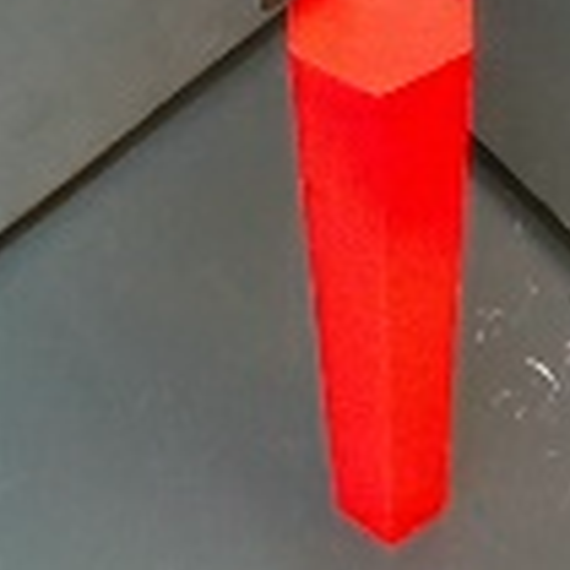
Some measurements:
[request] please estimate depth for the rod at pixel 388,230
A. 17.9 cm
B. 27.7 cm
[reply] A. 17.9 cm
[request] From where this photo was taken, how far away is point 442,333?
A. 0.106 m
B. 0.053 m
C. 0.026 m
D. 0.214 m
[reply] D. 0.214 m
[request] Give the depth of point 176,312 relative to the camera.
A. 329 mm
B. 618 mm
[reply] A. 329 mm
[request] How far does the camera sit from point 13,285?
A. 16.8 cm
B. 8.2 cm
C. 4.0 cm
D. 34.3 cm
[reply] D. 34.3 cm
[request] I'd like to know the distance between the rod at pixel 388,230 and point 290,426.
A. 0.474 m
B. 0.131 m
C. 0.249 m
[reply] B. 0.131 m
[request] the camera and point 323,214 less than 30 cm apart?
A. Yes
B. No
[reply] A. Yes
